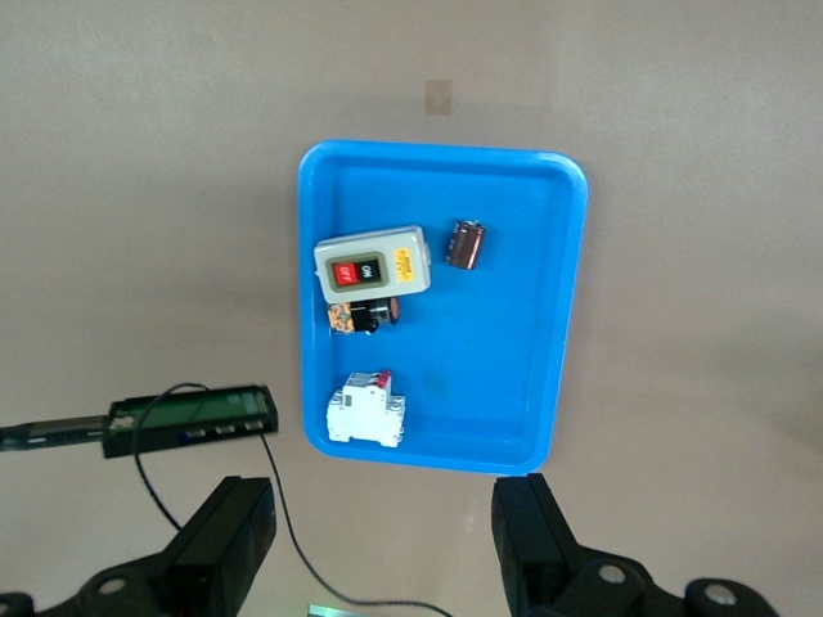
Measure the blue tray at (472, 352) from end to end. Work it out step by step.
Real span ≈ 32.8 cm
Opposite edges: (425, 465), (445, 147)
Span in pixels = √((445 - 425)² + (465 - 147)²) = 319 px
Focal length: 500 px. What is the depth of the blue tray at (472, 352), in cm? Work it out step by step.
Depth = focal length · real span / span in pixels = 500 · 32.8 / 319 = 51.4 cm
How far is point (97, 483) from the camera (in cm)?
64.4
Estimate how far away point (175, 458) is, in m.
0.617
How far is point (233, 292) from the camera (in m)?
0.537
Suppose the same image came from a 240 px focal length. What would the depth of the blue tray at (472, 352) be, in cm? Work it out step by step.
Depth = focal length · real span / span in pixels = 240 · 32.8 / 319 = 24.7 cm
